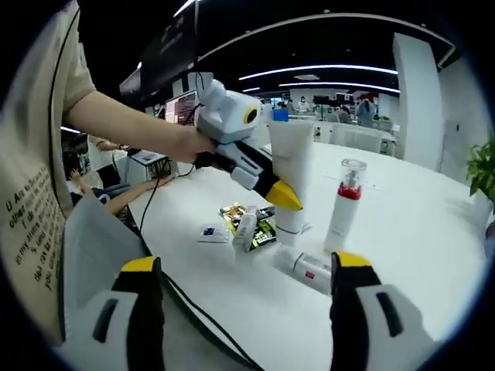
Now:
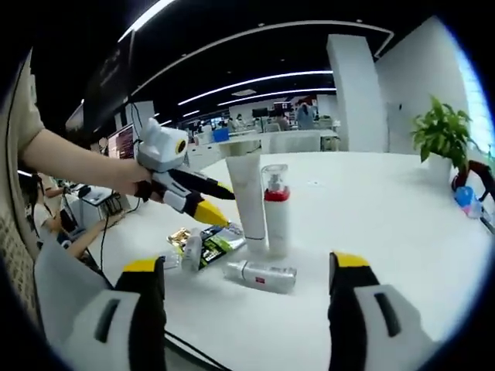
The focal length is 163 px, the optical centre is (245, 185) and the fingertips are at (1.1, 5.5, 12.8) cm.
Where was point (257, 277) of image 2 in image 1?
[308, 271]
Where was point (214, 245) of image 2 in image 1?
[269, 227]
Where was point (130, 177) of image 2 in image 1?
[189, 146]
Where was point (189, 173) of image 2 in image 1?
[254, 148]
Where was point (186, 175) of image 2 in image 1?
[252, 150]
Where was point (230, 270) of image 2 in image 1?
[282, 258]
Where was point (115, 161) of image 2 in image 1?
[172, 126]
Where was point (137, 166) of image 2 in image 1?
[197, 134]
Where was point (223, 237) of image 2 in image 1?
[279, 221]
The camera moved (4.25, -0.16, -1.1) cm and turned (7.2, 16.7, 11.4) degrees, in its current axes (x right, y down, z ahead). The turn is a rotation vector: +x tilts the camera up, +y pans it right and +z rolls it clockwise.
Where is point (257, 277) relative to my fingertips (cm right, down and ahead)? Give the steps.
In image 1: (308, 271)
Lens distortion: too large to triangulate
Depth ~ 22.2 cm
Right of the camera ~ 1.8 cm
Down from the camera ~ 14.2 cm
Offset = (right, down, depth) - fingertips = (1.8, 14.2, 22.2) - (1.1, 5.5, 12.8) = (0.7, 8.7, 9.4) cm
Would closing now pinch that exact spot? no
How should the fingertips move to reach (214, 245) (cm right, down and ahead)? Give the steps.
In image 1: (269, 227)
Lens distortion: too large to triangulate
Depth ~ 33.1 cm
Right of the camera ~ -6.7 cm
Down from the camera ~ 13.0 cm
Offset = (right, down, depth) - fingertips = (-6.7, 13.0, 33.1) - (1.1, 5.5, 12.8) = (-7.8, 7.5, 20.3) cm
Would closing now pinch that exact spot? no
